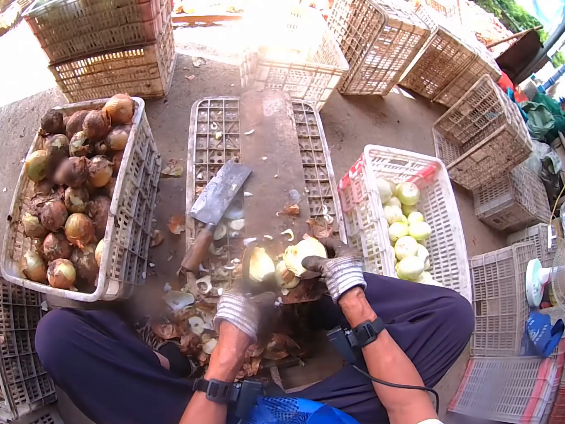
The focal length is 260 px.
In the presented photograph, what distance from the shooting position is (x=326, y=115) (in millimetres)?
1073

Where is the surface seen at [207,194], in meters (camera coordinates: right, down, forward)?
(-0.156, -0.036, 0.519)

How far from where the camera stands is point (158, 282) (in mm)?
671

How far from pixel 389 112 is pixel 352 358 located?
3.960ft

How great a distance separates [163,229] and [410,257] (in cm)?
76.8

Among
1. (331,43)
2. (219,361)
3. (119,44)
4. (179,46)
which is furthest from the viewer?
(179,46)

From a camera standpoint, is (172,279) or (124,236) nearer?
(124,236)

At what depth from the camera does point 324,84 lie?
86.0 cm

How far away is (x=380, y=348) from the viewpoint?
1.128 ft

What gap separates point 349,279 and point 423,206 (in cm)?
65.0

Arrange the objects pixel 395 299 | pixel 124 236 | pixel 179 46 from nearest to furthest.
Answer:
pixel 395 299 → pixel 124 236 → pixel 179 46

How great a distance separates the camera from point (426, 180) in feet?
2.70

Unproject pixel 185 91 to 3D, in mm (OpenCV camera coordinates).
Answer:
(-399, -511, 937)

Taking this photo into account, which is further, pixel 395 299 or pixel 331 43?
pixel 331 43

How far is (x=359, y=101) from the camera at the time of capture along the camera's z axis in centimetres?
114.7

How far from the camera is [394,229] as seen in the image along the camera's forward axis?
0.77m

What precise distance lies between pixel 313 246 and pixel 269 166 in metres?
0.21

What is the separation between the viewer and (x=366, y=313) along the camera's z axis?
1.223ft

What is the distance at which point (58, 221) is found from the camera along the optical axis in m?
0.42

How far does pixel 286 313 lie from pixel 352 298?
37.3 cm

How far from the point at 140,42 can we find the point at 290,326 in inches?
41.53

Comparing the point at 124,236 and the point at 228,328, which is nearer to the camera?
the point at 228,328

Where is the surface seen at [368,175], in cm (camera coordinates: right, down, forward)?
(23.4, -9.6, 65.8)
